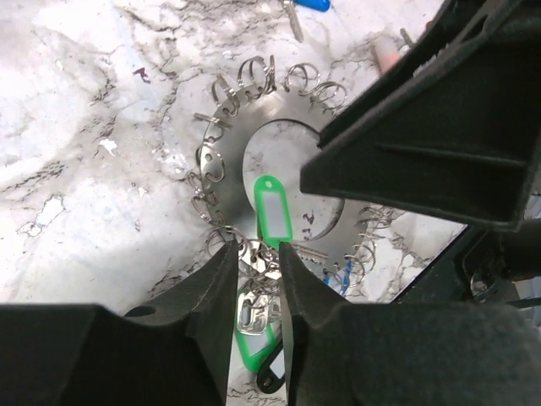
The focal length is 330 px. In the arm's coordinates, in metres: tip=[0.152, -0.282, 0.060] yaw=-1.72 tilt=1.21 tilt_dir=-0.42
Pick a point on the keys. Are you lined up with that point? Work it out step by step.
Keys: pixel (271, 211)
Going straight down, the gripper lands at: (213, 257)
Offset right in the image ≈ 0.037 m
Offset up in the image ≈ 0.031 m
Image right, in the arm's axes = (cos(yaw), sin(yaw)) = (cos(-1.72), sin(-1.72)) = (-0.149, -0.989)
Image up, in the arm's axes = (-sin(yaw), cos(yaw)) = (0.989, -0.149)
Move = offset right * image right + offset up * image up = 0.037 * (-0.149, -0.989) + 0.031 * (0.989, -0.149) = (0.025, -0.041) m
Target = tip + move = (0.152, -0.282) + (0.025, -0.041) = (0.177, -0.323) m
Length of the move = sqrt(0.025^2 + (-0.041)^2) = 0.048 m
Lined up (within 0.02 m)? 0.048 >= 0.02, so no
